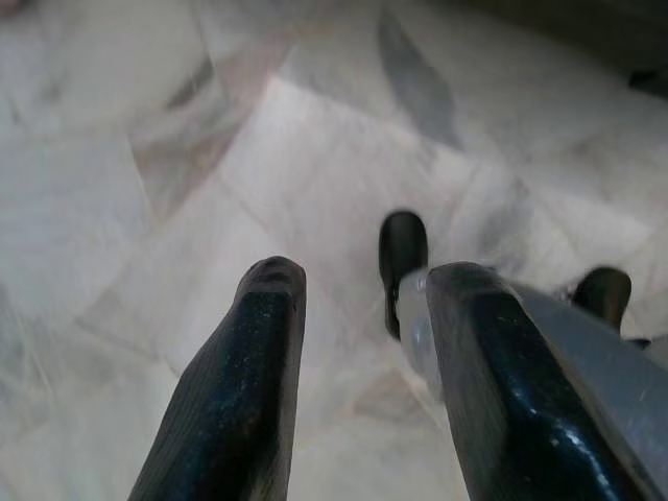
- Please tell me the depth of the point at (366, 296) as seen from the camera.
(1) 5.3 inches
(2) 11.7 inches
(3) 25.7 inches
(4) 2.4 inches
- 3
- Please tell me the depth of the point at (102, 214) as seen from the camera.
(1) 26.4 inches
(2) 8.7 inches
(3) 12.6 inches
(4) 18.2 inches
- 1
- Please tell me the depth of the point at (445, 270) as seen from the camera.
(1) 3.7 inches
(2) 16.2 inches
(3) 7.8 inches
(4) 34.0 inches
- 1
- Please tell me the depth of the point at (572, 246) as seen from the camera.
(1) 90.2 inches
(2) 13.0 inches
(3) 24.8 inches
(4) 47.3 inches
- 3
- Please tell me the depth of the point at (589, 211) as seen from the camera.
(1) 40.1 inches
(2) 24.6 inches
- 2
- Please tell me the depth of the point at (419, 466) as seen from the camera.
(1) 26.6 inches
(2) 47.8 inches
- 1
